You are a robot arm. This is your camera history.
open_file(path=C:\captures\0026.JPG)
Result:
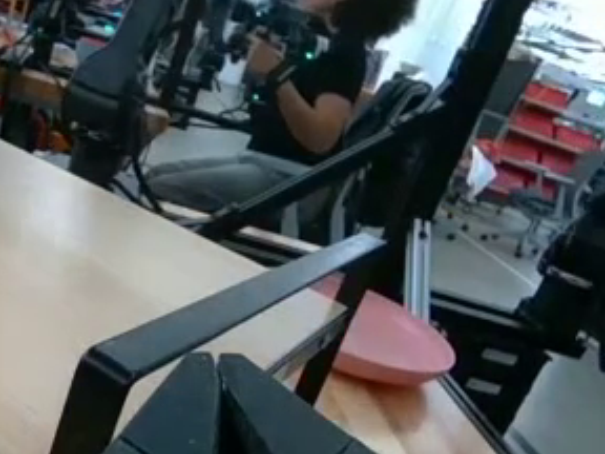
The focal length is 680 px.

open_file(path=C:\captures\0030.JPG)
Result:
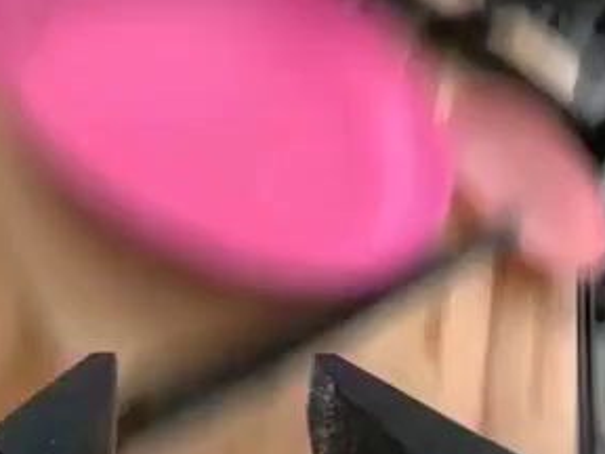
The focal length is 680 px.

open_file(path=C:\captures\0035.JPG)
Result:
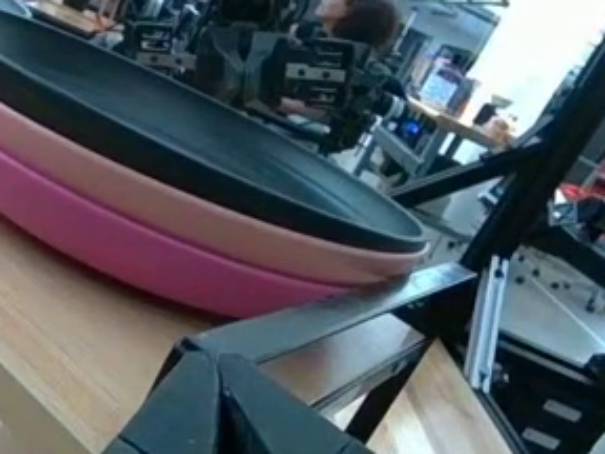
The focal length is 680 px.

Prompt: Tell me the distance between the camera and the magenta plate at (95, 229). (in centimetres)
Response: 18.8cm

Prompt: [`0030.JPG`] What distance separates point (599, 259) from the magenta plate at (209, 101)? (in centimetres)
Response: 49.2cm

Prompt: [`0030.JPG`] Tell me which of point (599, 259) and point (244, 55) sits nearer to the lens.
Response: point (244, 55)

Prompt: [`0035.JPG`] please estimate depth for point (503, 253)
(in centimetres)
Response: 86.3cm

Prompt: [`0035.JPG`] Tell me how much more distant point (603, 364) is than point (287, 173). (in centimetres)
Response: 62.0cm

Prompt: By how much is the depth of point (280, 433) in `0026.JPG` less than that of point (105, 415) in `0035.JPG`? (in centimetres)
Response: 7.0cm

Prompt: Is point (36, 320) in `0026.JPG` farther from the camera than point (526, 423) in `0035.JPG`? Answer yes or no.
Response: no

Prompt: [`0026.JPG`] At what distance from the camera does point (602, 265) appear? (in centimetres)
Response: 93.2cm

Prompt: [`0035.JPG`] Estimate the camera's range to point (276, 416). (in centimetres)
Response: 8.0cm

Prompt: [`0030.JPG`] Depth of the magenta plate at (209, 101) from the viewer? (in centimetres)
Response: 28.8cm

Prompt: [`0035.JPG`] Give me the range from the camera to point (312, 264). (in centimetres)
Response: 20.5cm

